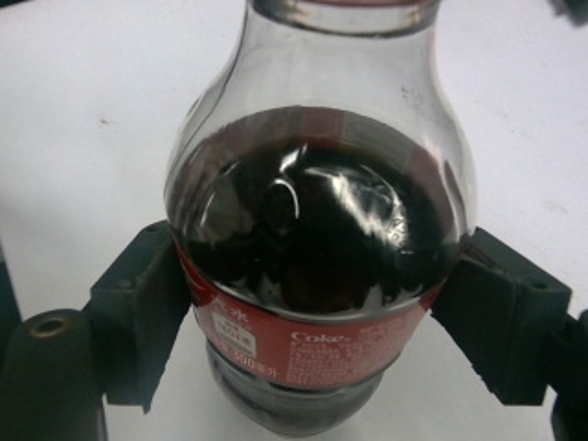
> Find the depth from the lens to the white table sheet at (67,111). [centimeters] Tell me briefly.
It's roughly 26.8 centimetres from the lens.
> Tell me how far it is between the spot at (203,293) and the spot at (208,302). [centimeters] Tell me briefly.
That's roughly 0.2 centimetres.
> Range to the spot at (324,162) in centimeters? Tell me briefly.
Somewhere near 6.3 centimetres.
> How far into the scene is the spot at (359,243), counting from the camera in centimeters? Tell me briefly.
Approximately 6.4 centimetres.
